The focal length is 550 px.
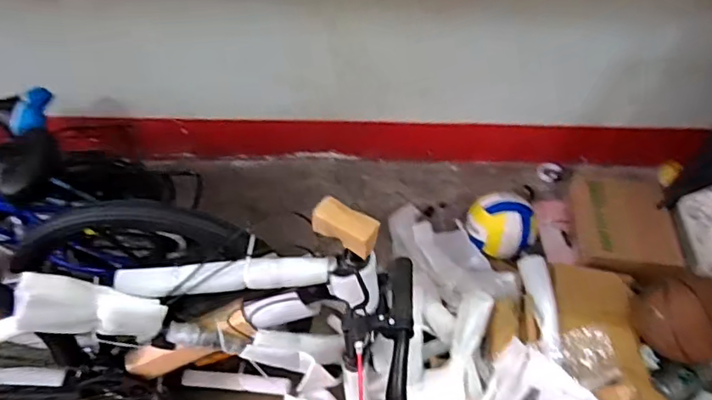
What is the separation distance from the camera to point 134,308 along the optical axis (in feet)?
3.27

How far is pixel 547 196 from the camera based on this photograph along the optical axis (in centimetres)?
189.6

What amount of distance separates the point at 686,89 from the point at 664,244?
476mm

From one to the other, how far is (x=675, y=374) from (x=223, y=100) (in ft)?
5.36

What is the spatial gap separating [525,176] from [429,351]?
859 mm

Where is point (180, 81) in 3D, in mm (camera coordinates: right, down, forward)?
(-592, -397, 1848)

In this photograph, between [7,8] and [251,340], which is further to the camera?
[7,8]

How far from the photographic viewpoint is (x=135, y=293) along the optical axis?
1.00m

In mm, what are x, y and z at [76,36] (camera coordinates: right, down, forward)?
(-876, -511, 1723)

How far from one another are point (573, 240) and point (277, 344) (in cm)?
112.0

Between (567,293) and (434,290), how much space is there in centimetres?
40.6

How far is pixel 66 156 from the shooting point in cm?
146.2

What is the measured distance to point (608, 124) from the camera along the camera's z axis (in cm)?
175.8

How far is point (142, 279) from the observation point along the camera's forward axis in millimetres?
1020

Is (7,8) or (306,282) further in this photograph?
(7,8)

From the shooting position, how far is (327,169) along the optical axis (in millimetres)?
1787

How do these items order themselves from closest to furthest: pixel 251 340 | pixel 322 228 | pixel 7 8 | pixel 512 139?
pixel 322 228 → pixel 251 340 → pixel 7 8 → pixel 512 139

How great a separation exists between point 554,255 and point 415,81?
0.75 metres

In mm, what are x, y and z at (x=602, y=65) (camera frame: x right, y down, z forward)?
(700, -379, 1595)

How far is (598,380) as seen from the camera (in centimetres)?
125.1

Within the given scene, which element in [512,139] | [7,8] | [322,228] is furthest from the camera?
[512,139]

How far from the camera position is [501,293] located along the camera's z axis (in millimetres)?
1510

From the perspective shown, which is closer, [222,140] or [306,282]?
[306,282]
